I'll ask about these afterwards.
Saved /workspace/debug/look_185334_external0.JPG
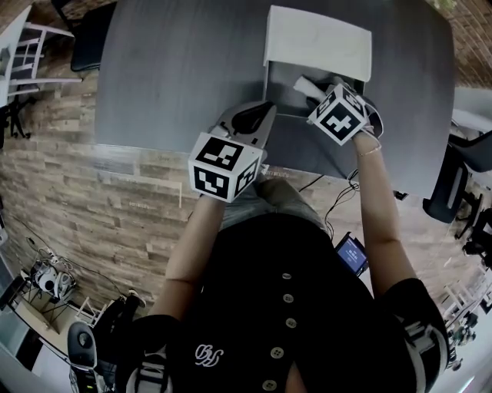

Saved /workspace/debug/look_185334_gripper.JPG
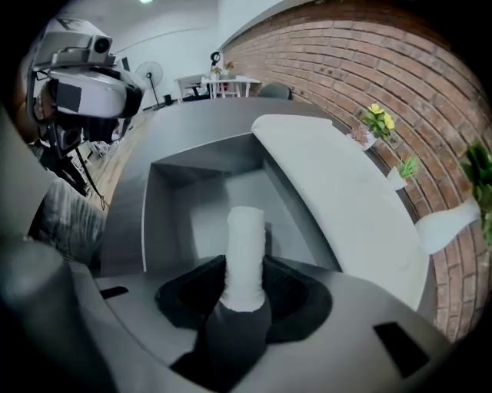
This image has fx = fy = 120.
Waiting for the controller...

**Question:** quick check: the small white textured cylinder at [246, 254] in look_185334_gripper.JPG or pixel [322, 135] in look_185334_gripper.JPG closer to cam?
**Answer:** the small white textured cylinder at [246, 254] in look_185334_gripper.JPG

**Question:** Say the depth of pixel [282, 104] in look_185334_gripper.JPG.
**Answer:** about 16.1 in

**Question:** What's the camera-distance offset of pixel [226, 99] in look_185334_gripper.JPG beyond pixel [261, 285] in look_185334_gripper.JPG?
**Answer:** about 13.0 in

